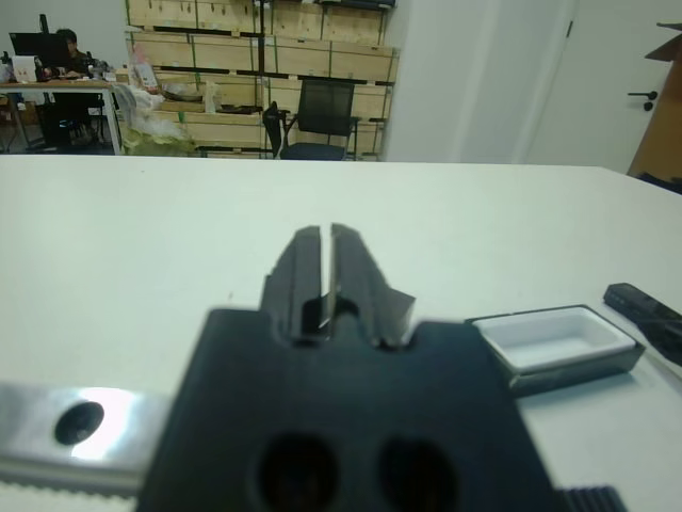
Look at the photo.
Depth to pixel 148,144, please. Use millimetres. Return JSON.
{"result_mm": 2199}

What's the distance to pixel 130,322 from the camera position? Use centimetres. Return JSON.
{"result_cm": 22.1}

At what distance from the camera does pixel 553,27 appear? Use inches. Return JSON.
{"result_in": 81.3}

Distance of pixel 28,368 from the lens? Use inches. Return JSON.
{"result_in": 7.2}

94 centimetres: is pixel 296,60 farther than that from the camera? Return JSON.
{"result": true}

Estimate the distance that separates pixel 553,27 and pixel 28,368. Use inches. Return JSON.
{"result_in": 119.3}

